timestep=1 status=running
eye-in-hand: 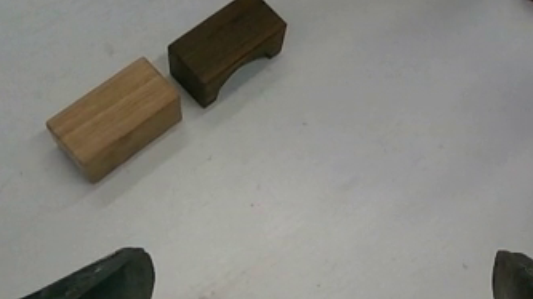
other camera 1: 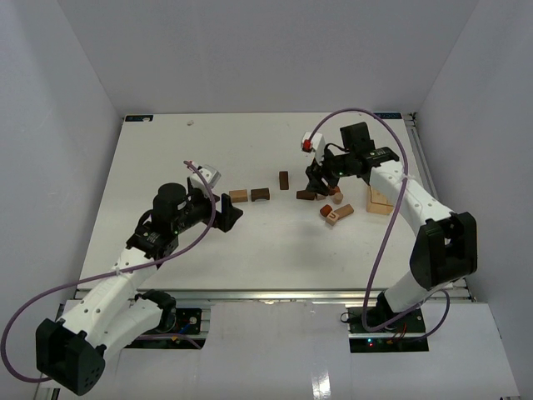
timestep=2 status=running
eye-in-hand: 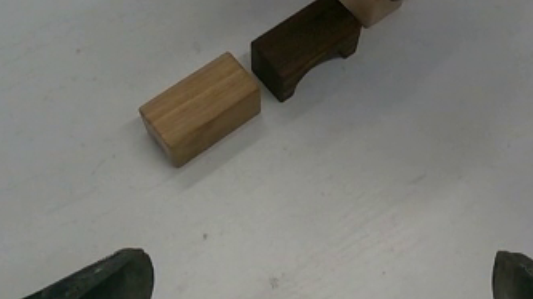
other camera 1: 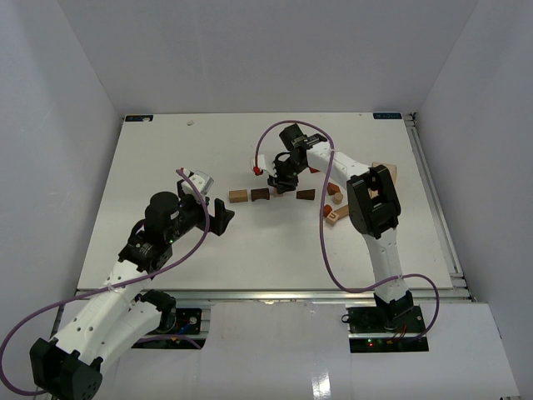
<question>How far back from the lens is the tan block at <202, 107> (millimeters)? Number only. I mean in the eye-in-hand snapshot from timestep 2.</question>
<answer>334</answer>
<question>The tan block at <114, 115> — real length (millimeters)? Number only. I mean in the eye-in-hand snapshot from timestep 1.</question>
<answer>62</answer>
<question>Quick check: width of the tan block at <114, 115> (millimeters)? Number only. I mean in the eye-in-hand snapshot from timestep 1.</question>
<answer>38</answer>
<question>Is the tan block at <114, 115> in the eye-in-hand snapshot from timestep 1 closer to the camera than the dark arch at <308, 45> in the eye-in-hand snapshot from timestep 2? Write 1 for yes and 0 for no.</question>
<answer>1</answer>
